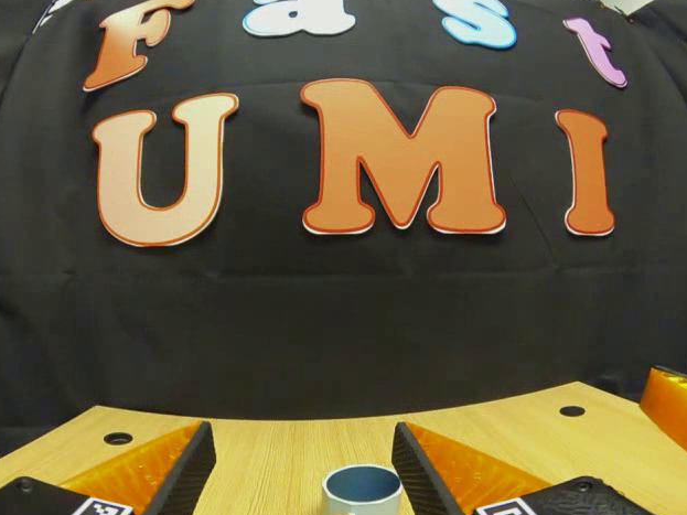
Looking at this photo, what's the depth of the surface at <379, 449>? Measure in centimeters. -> 49.7 cm.
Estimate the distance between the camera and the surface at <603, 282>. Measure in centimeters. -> 67.4 cm.
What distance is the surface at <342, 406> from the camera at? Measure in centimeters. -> 65.1 cm.
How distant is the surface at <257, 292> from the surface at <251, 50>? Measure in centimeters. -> 61.8 cm.
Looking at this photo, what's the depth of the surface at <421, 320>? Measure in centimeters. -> 67.3 cm.
